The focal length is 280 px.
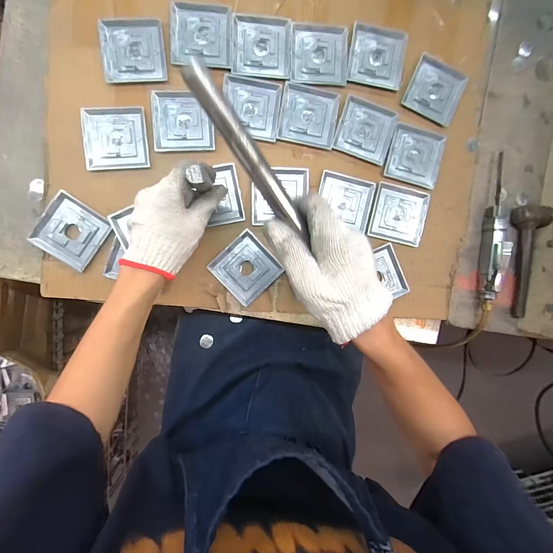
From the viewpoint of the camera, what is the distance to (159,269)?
0.332 meters

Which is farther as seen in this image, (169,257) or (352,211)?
(352,211)

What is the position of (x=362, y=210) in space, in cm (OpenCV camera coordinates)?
(14.1, -10.9, 45.4)

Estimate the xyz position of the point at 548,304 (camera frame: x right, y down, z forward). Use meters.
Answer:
(0.429, 0.045, 0.435)

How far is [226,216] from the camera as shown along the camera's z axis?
1.440 feet

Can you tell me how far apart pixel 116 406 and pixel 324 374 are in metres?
0.318

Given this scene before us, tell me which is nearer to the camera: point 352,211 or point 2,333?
point 352,211

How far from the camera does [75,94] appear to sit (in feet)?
1.343

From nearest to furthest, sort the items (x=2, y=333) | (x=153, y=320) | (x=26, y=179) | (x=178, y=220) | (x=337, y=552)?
(x=337, y=552) → (x=178, y=220) → (x=26, y=179) → (x=2, y=333) → (x=153, y=320)

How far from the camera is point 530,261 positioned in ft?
1.547

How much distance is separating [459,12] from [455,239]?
0.379 m

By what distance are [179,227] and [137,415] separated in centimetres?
97.5

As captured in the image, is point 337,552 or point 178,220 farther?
point 178,220

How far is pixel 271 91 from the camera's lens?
43.5 centimetres

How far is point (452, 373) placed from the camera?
1.293m

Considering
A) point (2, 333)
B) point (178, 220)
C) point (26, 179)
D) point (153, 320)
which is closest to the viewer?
point (178, 220)

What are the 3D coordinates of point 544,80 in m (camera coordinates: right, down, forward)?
(0.486, -0.356, 0.501)

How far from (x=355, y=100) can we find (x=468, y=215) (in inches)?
10.78

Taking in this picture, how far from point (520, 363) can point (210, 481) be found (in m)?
1.323

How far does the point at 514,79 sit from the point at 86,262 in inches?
30.83

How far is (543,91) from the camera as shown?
0.499m

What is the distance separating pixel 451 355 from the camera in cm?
125.4

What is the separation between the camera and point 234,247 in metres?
0.439
